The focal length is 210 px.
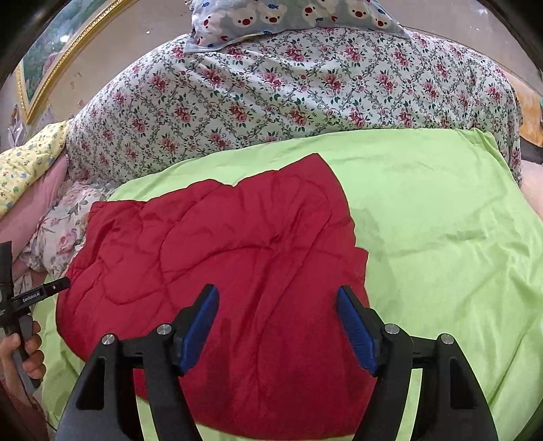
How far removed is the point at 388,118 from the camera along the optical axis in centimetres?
42.7

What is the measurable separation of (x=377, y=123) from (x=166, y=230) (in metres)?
0.53

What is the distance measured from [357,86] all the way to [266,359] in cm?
57.5

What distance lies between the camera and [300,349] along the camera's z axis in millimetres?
127

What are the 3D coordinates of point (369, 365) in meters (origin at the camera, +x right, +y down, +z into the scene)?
(0.036, 0.051, 0.063)

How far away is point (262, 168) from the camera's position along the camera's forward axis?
45.8cm

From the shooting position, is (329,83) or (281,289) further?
(329,83)

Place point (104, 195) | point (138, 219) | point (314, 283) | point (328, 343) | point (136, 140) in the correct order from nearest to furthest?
point (328, 343) < point (314, 283) < point (138, 219) < point (136, 140) < point (104, 195)

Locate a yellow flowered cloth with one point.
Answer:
[30,159]

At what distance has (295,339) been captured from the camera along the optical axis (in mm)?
133

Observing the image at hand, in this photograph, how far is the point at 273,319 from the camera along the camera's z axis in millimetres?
148

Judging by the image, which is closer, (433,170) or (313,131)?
(433,170)

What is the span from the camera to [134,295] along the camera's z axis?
0.18 meters

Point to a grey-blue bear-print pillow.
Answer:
[305,17]

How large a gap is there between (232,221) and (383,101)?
501 mm

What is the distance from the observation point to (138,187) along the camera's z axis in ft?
1.71

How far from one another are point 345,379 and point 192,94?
58.5 centimetres

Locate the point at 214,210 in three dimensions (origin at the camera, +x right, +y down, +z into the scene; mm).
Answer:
(-70, -26, 233)

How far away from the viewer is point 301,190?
22.7 cm
